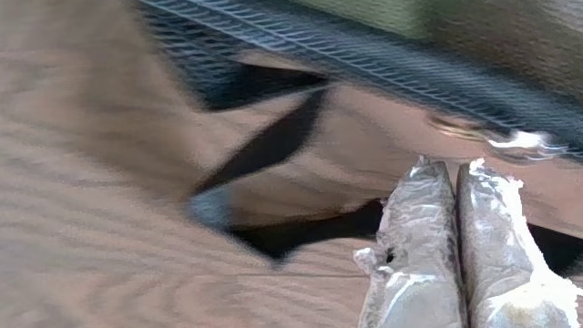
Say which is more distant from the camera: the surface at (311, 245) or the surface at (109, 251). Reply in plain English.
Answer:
The surface at (109, 251).
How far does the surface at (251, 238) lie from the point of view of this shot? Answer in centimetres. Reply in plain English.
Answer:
Its depth is about 32.2 cm.
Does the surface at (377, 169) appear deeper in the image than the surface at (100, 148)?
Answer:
No
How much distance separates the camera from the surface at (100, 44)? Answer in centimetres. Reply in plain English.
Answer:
Somewhere near 31.7 cm.
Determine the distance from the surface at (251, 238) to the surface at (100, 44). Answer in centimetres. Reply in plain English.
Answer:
roughly 12.1 cm
